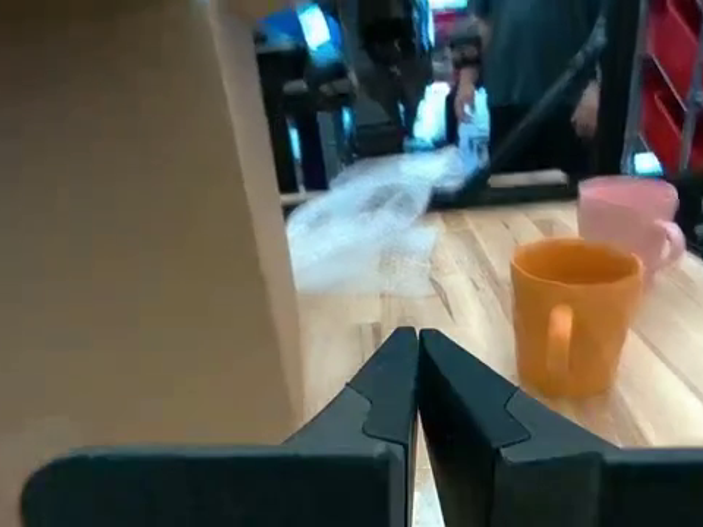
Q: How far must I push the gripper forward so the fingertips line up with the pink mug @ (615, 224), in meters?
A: ~0.343 m
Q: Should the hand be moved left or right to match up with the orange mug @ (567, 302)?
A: right
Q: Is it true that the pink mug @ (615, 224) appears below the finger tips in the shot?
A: no
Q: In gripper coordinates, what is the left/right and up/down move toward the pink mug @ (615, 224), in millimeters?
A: right 217 mm, down 60 mm
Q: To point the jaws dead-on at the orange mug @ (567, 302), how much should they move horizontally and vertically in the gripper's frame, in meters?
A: right 0.111 m, down 0.069 m
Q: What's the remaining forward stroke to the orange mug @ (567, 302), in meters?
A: ~0.183 m
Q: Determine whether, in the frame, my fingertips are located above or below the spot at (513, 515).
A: above
